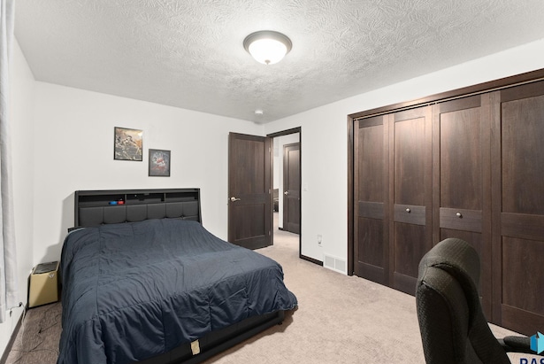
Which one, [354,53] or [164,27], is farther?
[354,53]

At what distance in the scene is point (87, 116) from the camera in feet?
11.3

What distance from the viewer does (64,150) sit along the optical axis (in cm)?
330

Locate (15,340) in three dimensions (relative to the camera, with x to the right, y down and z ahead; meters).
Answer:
(-2.17, 1.34, 2.19)

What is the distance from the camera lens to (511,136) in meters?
2.26

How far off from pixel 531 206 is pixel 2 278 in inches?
141

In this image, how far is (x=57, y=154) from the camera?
3264mm

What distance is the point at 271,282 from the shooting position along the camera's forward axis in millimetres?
2334

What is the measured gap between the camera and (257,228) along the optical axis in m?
4.97

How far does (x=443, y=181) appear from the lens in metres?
2.69

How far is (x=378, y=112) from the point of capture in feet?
10.7

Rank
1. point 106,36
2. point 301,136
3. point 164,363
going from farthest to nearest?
1. point 301,136
2. point 106,36
3. point 164,363

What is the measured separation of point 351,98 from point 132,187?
3.41 meters

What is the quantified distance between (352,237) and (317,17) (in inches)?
109

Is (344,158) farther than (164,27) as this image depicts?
Yes

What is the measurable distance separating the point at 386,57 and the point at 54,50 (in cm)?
314

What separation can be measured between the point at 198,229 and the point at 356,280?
88.2 inches

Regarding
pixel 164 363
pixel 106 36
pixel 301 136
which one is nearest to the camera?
pixel 164 363

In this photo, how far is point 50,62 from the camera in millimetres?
2651

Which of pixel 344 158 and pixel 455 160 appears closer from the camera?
pixel 455 160

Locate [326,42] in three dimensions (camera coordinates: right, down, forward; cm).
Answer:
(47, -120, 220)

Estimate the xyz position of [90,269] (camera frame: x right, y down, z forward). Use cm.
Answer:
(-151, 73, 215)

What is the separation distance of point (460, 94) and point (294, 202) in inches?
174
